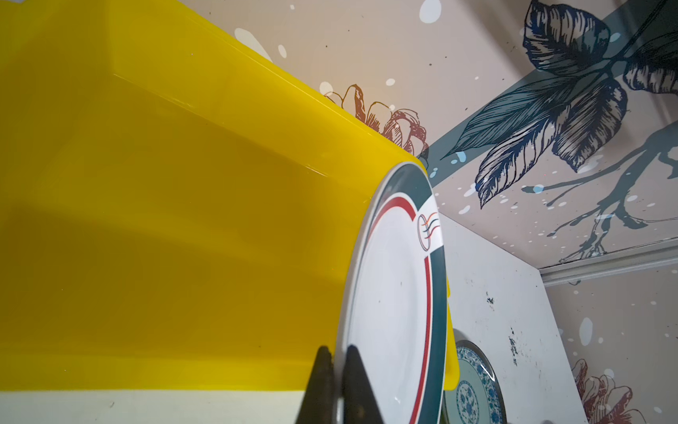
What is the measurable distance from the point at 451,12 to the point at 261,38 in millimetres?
208

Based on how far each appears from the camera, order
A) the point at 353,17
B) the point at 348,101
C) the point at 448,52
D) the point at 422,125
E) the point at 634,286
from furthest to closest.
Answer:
the point at 634,286
the point at 422,125
the point at 348,101
the point at 448,52
the point at 353,17

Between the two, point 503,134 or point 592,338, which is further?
point 592,338

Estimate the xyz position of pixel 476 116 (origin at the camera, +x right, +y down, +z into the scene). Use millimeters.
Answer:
(198, -129, 384)

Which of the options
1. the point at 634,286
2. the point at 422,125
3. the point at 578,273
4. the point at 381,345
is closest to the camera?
the point at 381,345

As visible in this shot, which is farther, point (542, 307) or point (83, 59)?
point (542, 307)

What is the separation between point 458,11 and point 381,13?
80 mm

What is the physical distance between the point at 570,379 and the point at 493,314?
1.048 feet

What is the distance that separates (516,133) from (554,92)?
67 mm

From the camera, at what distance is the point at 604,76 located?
33.2 cm

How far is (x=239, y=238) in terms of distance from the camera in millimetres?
265

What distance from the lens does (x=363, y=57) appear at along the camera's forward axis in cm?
31.7

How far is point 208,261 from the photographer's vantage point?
24.0 cm

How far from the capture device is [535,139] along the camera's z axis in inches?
16.42

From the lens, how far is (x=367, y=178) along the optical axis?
37.3 cm

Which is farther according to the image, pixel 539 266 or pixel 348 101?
pixel 539 266

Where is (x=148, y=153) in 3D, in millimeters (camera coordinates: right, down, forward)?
(-175, -50, 241)

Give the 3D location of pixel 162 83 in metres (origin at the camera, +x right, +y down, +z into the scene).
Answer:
(-0.171, -0.117, 0.254)

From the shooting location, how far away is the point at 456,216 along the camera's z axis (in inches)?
23.33

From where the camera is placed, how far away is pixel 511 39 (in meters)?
0.300

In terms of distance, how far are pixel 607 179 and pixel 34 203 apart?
2.505ft

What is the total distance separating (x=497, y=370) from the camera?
47.2 centimetres

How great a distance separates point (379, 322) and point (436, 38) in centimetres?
29.4
